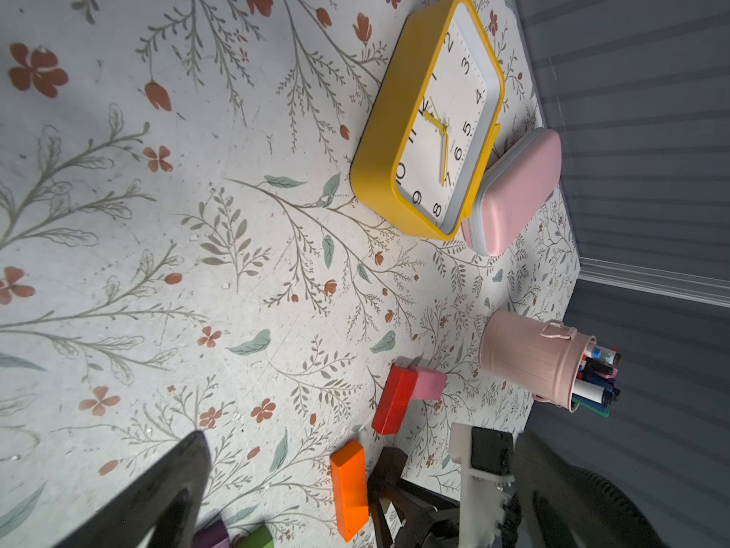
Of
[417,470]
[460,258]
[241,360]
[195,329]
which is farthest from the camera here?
[417,470]

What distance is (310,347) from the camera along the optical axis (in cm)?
23.0

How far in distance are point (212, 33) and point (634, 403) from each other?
2.772ft

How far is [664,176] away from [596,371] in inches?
12.52

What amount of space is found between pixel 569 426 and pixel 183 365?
77.1 cm

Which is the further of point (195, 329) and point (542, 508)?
point (195, 329)

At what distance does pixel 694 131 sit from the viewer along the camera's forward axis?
389 millimetres

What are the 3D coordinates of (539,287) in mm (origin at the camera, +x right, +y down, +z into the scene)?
(310, 23, 550)

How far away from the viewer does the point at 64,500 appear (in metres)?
0.147

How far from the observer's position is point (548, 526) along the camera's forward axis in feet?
0.266

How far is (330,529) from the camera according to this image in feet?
0.944

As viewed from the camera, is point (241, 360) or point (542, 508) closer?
point (542, 508)

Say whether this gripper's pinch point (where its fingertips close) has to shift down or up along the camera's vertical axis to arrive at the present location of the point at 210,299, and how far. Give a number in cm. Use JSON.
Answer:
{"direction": "up", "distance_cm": 3.7}

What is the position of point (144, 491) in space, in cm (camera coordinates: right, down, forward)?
(-5.0, 4.7, 7.0)

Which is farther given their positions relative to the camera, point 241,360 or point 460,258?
point 460,258

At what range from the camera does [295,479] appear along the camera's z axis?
247 mm

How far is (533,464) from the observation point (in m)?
0.083

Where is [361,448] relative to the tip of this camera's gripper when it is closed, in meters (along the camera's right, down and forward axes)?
(-0.003, 0.096, 0.181)

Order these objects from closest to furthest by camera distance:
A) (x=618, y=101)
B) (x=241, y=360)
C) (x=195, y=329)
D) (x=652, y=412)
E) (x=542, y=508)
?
(x=542, y=508) < (x=195, y=329) < (x=241, y=360) < (x=618, y=101) < (x=652, y=412)

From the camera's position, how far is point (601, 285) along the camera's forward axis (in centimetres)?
72.9

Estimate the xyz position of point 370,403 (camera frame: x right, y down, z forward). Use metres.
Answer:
(0.005, 0.115, 0.291)

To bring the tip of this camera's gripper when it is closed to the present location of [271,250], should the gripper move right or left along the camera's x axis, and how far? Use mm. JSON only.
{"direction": "left", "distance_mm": 59}

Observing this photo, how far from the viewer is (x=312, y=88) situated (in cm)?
19.2

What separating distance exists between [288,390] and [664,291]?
0.818 meters

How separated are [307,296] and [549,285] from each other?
537mm

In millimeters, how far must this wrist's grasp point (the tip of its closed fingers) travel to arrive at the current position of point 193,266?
128
